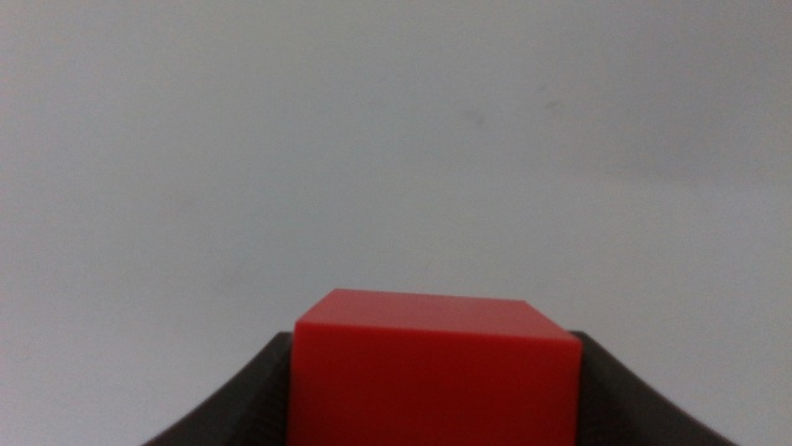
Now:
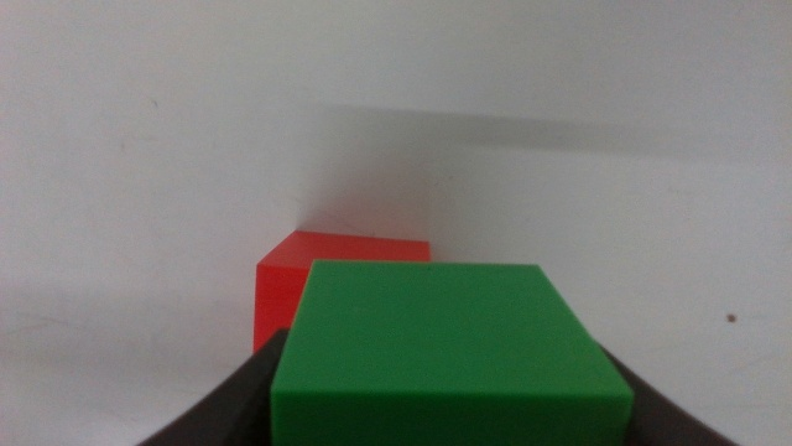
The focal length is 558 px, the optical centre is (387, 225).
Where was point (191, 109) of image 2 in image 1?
out of view
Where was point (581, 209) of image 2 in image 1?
out of view
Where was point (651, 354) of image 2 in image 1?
out of view
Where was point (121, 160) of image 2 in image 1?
out of view
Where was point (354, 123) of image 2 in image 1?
out of view
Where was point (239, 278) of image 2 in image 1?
out of view
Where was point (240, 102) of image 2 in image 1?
out of view
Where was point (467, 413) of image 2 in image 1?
moved
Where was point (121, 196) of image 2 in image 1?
out of view
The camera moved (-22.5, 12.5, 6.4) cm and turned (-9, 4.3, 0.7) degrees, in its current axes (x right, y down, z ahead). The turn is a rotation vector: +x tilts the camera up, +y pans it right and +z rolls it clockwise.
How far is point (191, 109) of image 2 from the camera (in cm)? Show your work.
Same point in image 1: out of view, so can't triangulate
Depth by eye ~ 19.7 cm
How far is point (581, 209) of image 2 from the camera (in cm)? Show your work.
Same point in image 1: out of view, so can't triangulate
Depth by eye ~ 19.7 cm
